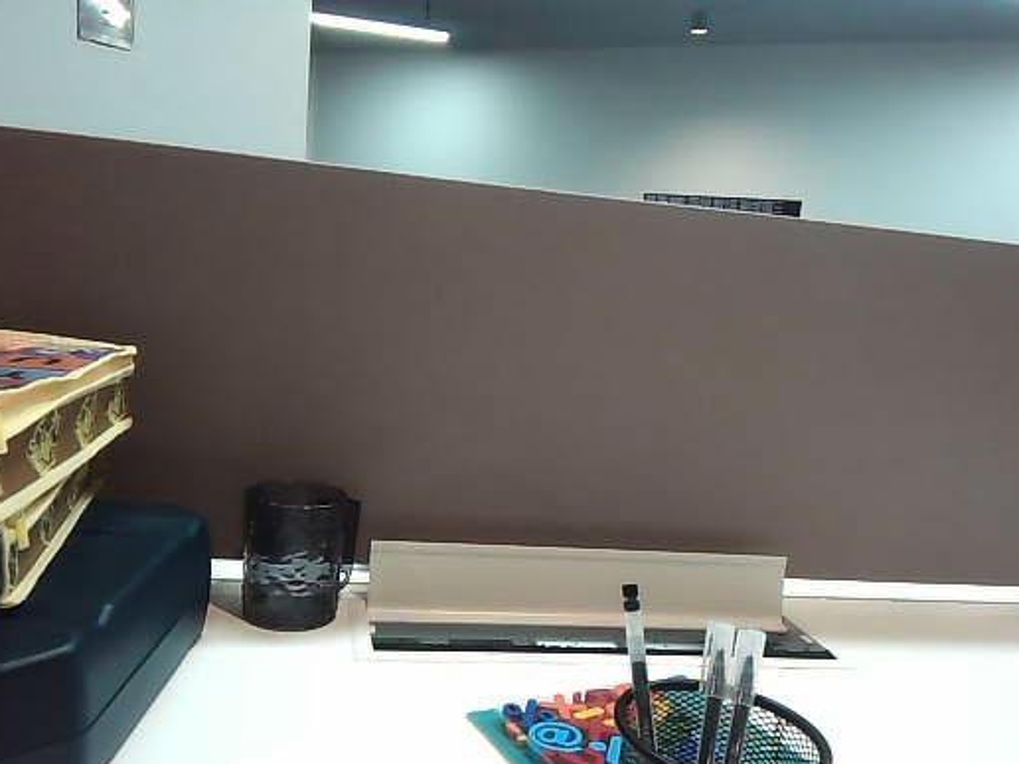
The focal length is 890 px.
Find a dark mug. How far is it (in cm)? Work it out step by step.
Pixel: (301, 524)
Endpoints: (299, 629), (302, 483)
Apparent span = √((302 - 299)² + (629 - 483)²) = 146 px
Actual span ≈ 11.3 cm
Distance from the camera = focal length × actual span / apparent span = 890 × 11.3 / 146 = 68.9 cm
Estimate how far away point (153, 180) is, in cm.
65.8
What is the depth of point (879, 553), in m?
0.850
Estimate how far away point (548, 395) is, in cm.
75.3
